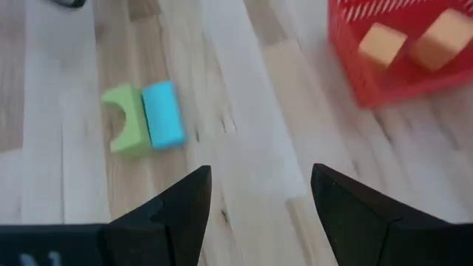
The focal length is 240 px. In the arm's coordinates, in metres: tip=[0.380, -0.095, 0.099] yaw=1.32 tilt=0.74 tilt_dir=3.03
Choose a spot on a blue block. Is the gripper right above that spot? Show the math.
Blue block: at (163, 114)
Where the gripper would land: (266, 200)
Error right in the picture ≈ -0.091 m
Error up in the picture ≈ 0.074 m
Picture right, in the arm's axes = (cos(yaw), sin(yaw)) = (cos(1.32), sin(1.32)) = (0.248, 0.969)
Picture up, in the arm's axes = (-sin(yaw), cos(yaw)) = (-0.969, 0.248)
Move = error right × picture right + error up × picture up = -0.091 × (0.248, 0.969) + 0.074 × (-0.969, 0.248) = (-0.094, -0.070) m
New position = tip + move = (0.380, -0.095) + (-0.094, -0.070) = (0.286, -0.165) m
Distance to move = √((-0.094)² + (-0.070)²) = 0.117 m
Lined up (within 0.02 m)? 0.117 ≥ 0.02, so no
